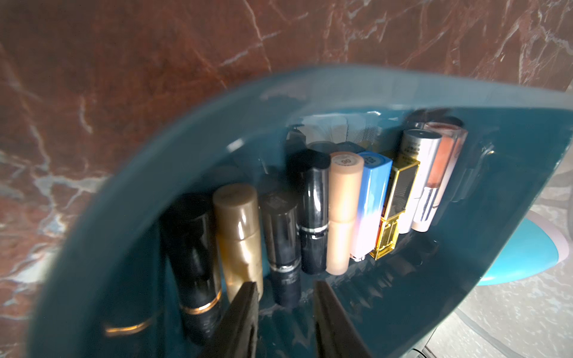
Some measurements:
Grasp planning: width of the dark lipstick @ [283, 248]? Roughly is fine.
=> About 19 millimeters.
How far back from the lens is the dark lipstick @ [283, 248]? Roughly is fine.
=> About 110 millimeters.
